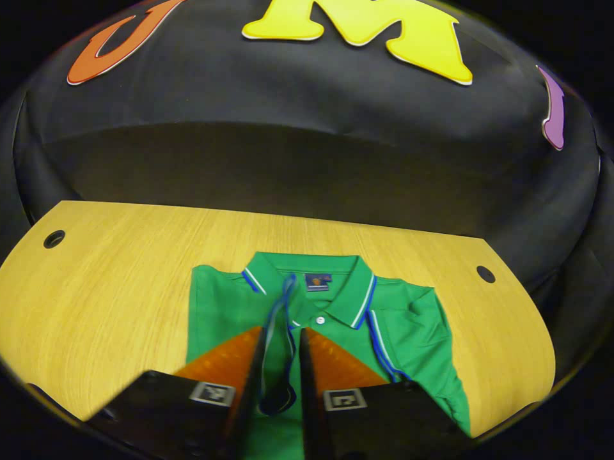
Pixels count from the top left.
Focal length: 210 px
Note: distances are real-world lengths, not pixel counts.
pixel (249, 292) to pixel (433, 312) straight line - 260 millimeters
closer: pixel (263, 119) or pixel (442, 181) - Pixel (263, 119)
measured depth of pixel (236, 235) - 305 millimeters
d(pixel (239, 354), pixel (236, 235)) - 236 millimeters
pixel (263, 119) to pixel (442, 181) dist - 365 millimeters
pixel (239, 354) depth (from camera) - 93 millimeters
